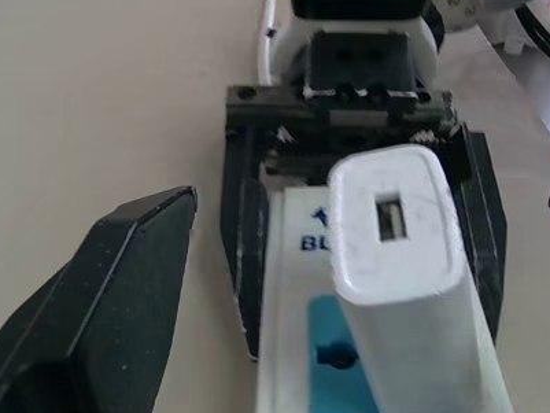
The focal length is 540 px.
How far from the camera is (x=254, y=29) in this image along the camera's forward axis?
0.342 meters

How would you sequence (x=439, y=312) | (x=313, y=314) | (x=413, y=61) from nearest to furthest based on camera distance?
(x=439, y=312), (x=313, y=314), (x=413, y=61)

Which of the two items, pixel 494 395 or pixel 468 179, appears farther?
pixel 468 179

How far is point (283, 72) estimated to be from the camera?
0.679ft

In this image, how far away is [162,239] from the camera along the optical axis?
0.300 feet

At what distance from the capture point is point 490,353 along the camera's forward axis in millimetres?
124

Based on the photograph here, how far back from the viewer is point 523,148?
24.1cm

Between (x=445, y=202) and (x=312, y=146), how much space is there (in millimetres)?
102

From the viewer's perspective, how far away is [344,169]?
0.114m

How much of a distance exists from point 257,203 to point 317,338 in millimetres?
53

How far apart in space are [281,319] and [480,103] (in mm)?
186

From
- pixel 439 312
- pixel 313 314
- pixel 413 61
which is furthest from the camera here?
pixel 413 61

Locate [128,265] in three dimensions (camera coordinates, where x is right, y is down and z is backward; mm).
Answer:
(-20, 8, -76)

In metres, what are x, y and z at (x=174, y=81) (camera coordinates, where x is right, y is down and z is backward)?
(-0.054, -0.069, -0.299)

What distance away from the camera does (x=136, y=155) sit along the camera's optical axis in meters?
0.252

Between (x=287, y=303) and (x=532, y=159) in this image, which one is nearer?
(x=287, y=303)

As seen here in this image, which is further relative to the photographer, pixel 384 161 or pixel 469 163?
pixel 469 163

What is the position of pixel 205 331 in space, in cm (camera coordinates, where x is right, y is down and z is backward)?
(-2.2, 4.0, -18.2)

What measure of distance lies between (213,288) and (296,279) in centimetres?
5.4

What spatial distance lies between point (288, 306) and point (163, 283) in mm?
56

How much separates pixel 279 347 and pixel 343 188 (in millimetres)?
47

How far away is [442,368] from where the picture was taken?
103 mm

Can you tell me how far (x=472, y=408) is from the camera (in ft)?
0.366
